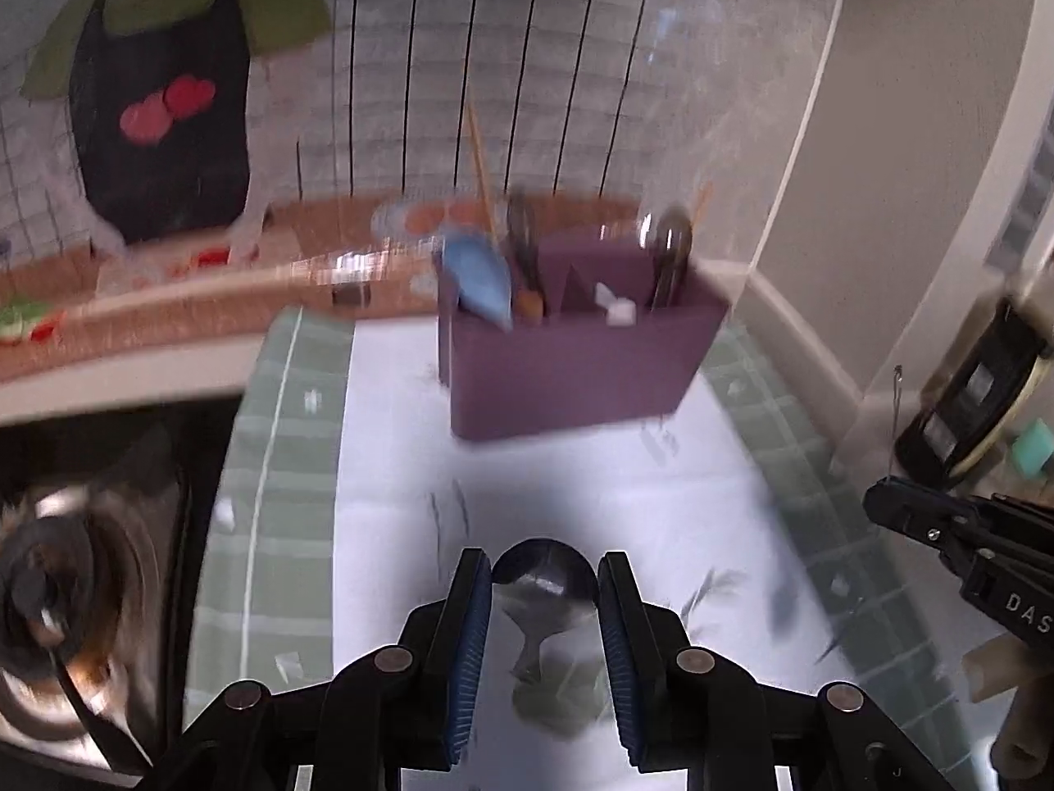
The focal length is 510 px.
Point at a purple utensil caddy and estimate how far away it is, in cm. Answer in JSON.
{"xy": [564, 370], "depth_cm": 30.9}
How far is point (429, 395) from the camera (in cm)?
36.9
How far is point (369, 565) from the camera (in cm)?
26.9
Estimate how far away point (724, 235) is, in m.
0.45
